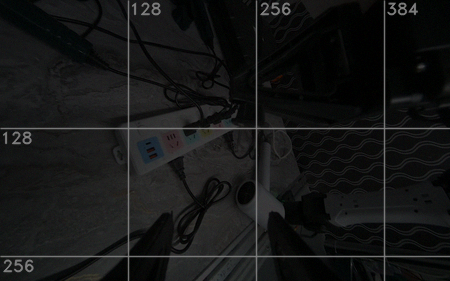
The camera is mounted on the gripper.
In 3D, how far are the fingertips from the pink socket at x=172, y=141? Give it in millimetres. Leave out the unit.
205

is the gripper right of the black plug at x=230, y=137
no

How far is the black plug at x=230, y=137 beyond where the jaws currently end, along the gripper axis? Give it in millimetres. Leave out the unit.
301

